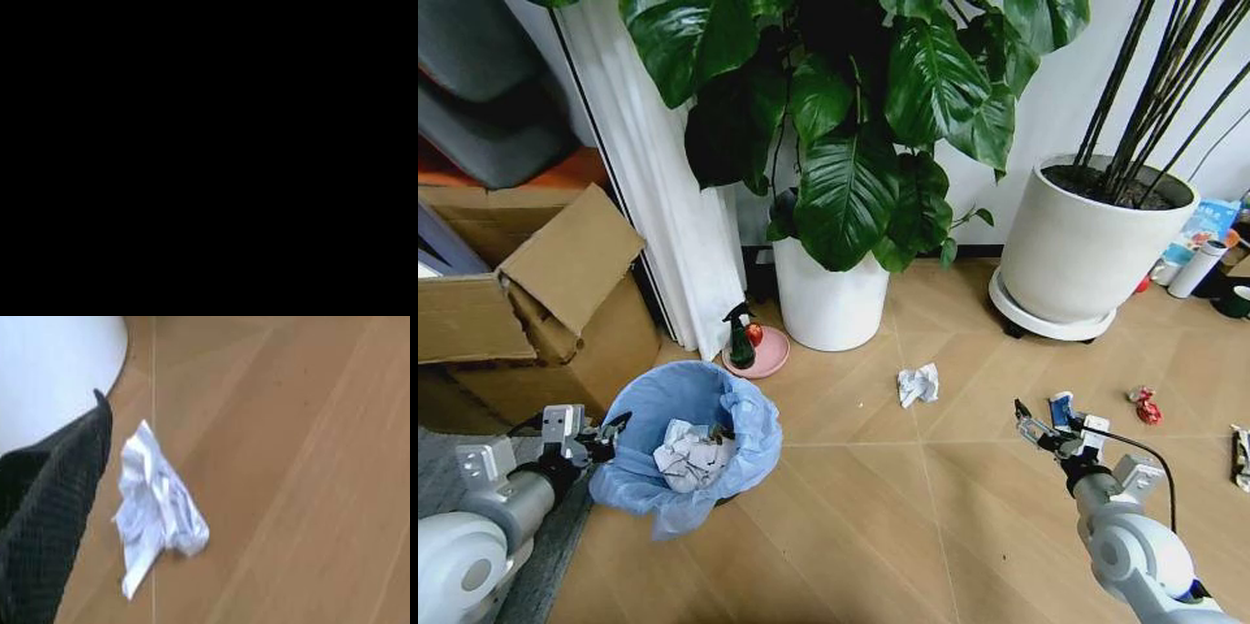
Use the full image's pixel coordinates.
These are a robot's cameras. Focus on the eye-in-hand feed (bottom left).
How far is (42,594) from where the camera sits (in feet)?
0.295

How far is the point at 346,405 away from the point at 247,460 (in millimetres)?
139

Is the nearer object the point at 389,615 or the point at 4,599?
the point at 4,599

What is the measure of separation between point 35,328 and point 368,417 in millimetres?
446

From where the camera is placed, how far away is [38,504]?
85mm

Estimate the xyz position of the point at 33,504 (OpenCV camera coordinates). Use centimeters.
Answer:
(-3.2, 0.5, 8.4)

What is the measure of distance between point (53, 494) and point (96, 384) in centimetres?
60.3

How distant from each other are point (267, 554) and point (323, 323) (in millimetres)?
304

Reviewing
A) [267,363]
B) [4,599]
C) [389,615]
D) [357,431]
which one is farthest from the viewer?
[267,363]

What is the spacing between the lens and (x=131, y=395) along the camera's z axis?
676 mm

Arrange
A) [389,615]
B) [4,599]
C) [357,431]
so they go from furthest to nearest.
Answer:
1. [357,431]
2. [389,615]
3. [4,599]

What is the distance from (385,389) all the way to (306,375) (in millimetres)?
110

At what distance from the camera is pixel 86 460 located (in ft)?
0.353

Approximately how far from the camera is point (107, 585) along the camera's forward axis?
511 mm

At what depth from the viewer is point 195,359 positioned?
26.45 inches

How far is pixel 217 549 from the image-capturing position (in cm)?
48.6

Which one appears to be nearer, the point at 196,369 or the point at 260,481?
the point at 260,481

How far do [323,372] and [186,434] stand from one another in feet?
0.661

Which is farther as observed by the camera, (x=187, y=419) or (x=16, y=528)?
(x=187, y=419)

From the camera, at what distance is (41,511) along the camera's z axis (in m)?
0.087

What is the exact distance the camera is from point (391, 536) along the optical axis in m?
0.423

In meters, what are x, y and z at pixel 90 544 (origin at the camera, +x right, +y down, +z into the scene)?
(-0.140, 0.068, 0.551)

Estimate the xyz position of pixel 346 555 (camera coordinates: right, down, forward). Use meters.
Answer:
(0.146, 0.066, 0.430)
